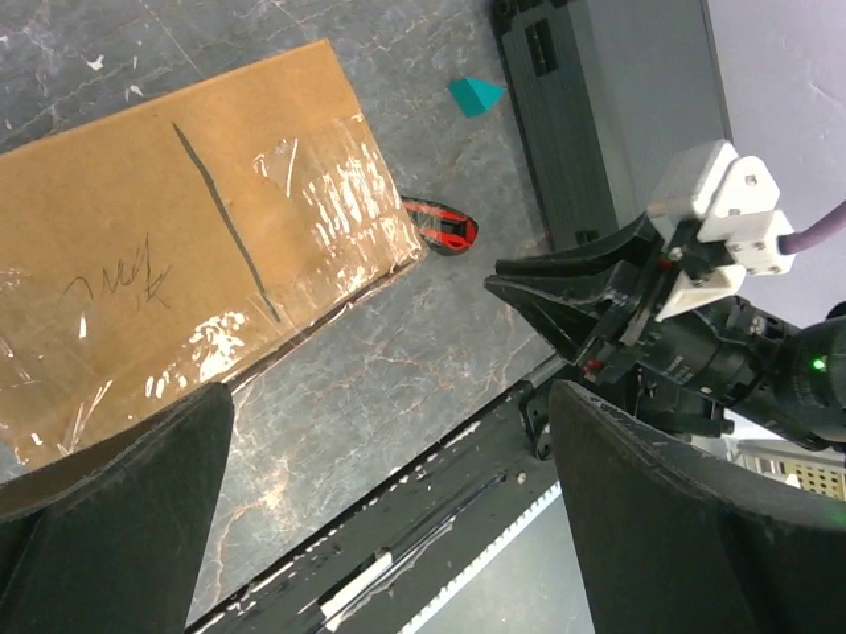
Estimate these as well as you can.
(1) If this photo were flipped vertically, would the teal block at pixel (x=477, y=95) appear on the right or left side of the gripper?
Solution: Right.
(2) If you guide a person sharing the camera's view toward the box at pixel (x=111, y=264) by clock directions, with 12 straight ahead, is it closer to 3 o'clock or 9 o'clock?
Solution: 9 o'clock.
